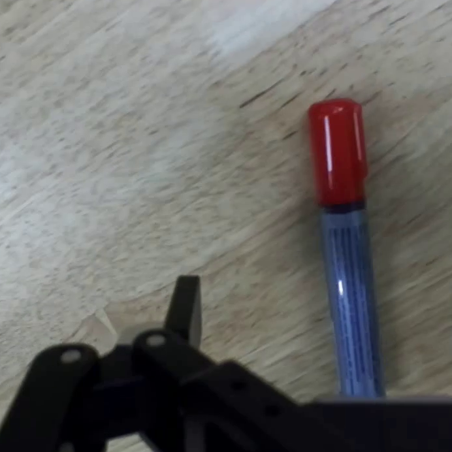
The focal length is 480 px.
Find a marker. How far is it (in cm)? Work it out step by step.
Pixel: (336, 129)
Edge pixels: (324, 251), (370, 246)
Apparent size = √((370 - 324)² + (251 - 246)²) = 46 px
Physical size ≈ 1.7 cm
Depth = focal length · physical size / apparent size = 480 · 1.7 / 46 = 17.7 cm
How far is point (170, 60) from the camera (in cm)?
17.7
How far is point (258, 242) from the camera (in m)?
0.195
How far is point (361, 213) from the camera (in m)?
0.174
